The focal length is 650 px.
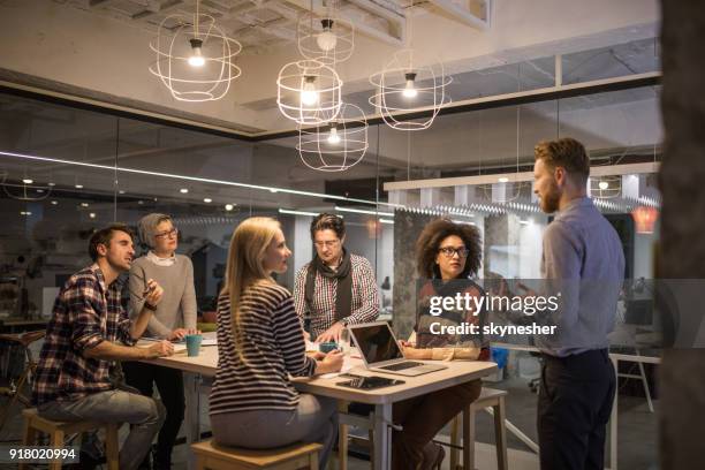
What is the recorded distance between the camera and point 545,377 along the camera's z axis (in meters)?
2.22

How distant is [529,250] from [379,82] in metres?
1.81

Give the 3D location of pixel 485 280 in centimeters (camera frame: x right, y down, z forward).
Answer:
(92, 32, 452)

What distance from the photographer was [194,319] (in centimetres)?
413

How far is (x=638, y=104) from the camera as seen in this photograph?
4.08m

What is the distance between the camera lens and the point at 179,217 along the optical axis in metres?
5.59

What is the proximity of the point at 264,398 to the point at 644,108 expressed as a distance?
3.03 metres

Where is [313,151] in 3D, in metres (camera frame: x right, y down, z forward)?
(-0.36, -0.77, 6.00)

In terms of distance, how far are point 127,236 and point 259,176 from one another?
3.00 m

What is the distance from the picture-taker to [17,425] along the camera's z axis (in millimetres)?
4684

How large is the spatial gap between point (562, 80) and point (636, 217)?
1.19 metres

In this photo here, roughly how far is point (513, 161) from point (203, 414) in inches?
129

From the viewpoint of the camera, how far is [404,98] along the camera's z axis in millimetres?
6016

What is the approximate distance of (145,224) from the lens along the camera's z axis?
3.98m

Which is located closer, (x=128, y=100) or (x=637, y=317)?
(x=637, y=317)

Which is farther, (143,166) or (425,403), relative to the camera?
(143,166)

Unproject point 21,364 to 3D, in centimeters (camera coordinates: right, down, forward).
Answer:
(-240, 94, 473)

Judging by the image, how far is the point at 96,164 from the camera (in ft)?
16.5

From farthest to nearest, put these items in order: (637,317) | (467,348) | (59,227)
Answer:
(59,227)
(637,317)
(467,348)

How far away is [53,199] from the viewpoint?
473 cm

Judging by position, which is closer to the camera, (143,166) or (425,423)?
(425,423)

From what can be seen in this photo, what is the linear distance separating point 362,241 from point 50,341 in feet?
9.82

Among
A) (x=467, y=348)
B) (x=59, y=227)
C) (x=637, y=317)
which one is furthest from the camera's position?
(x=59, y=227)
